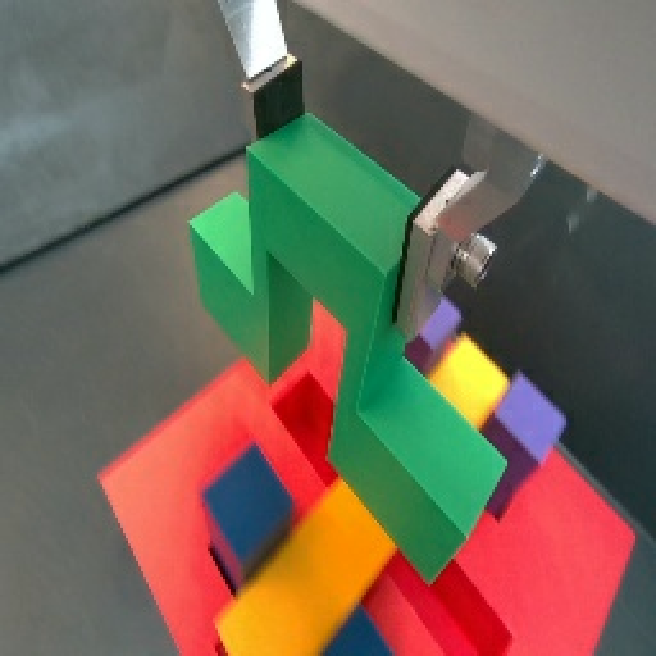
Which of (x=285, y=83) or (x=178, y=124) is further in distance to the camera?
(x=178, y=124)

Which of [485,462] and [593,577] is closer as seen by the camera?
[485,462]

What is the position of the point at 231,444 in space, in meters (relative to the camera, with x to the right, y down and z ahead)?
(-0.054, 0.054, 0.243)

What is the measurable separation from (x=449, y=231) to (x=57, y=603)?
0.276 m

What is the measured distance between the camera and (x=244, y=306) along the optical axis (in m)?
0.191

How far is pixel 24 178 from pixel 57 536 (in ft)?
0.802

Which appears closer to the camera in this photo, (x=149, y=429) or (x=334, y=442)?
(x=334, y=442)

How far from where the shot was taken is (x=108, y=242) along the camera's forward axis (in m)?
0.381

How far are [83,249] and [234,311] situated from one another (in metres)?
0.253

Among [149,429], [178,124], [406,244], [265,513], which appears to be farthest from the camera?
[178,124]

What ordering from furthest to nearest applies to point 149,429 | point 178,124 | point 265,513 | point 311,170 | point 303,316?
point 178,124 → point 149,429 → point 303,316 → point 265,513 → point 311,170

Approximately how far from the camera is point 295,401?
282mm

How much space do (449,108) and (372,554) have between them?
0.273 m

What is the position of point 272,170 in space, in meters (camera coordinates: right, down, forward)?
(-0.016, -0.039, 0.134)

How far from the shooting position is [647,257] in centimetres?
26.4

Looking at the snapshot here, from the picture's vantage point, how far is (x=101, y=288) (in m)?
0.354

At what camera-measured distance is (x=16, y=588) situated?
0.240 metres

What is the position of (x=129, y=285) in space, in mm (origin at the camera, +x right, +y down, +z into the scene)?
(-173, -28, 360)

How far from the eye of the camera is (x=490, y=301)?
1.152 feet

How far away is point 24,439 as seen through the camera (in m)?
0.283

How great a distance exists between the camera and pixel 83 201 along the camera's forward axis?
1.246ft

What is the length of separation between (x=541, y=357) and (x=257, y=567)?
0.267 metres

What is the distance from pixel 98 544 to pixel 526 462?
0.261m
